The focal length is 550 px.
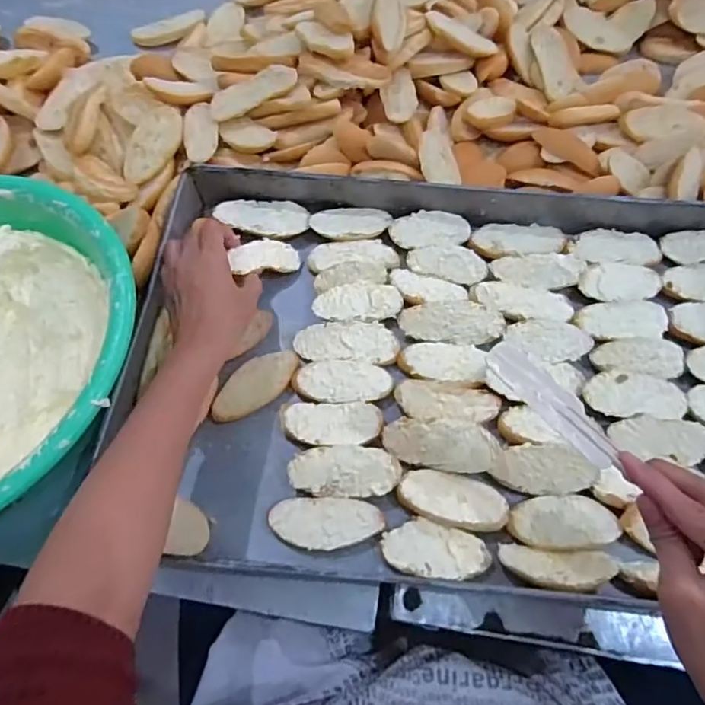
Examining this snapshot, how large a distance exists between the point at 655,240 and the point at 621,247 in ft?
0.131

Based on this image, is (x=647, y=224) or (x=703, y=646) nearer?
(x=703, y=646)

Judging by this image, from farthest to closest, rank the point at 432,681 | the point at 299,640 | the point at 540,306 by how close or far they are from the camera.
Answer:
1. the point at 540,306
2. the point at 299,640
3. the point at 432,681

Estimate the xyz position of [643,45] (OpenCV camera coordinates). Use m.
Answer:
(0.389, -0.410, 0.675)

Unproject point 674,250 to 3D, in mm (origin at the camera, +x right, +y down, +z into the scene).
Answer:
(335, -107, 550)

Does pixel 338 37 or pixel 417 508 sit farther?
pixel 338 37

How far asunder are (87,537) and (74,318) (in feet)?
0.803

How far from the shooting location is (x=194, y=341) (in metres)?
0.439

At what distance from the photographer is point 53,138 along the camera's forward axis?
24.09 inches

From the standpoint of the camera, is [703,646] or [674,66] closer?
[703,646]

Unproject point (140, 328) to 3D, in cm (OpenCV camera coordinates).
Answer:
(-18.6, -2.4, 49.3)

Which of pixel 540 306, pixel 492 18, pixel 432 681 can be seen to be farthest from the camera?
pixel 492 18

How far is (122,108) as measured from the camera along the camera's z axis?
1.903 ft

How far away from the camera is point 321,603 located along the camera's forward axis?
1.520 feet

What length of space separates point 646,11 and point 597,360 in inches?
19.40

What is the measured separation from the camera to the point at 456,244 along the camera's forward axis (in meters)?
0.556

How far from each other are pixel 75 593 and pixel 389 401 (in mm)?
280

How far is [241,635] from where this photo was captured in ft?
1.555

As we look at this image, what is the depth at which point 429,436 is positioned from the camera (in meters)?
0.478

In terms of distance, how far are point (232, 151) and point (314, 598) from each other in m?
0.445

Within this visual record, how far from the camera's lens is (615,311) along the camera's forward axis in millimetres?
524

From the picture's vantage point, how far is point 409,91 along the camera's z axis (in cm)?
60.8

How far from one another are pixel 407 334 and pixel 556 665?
30.3 cm
